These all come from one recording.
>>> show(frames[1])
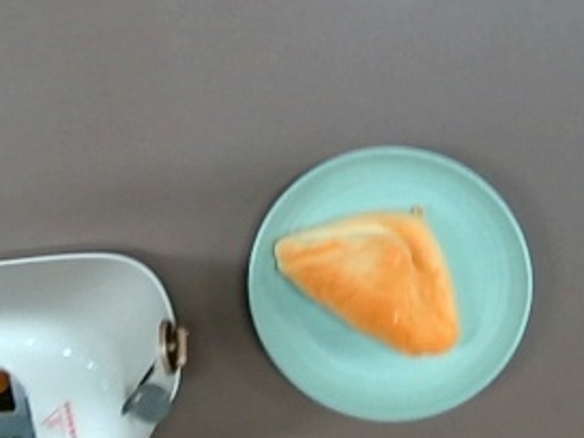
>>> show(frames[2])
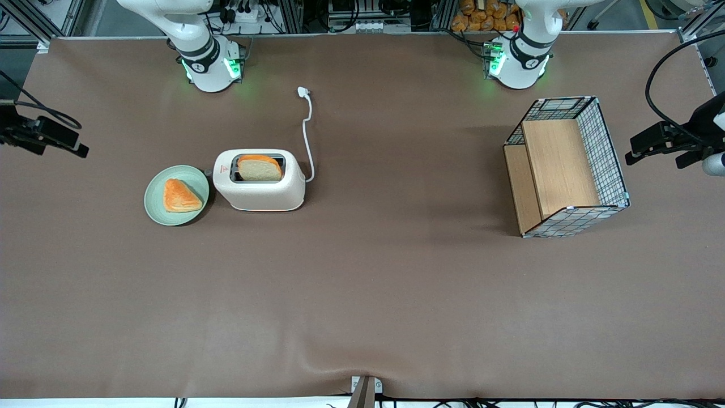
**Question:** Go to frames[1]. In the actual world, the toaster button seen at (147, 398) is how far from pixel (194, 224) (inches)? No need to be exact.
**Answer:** 6

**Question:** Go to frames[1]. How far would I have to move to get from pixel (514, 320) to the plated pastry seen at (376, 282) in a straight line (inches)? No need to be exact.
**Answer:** 4

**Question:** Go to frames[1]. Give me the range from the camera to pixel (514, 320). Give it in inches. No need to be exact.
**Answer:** 23

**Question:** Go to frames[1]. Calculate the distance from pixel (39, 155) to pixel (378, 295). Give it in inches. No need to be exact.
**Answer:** 11

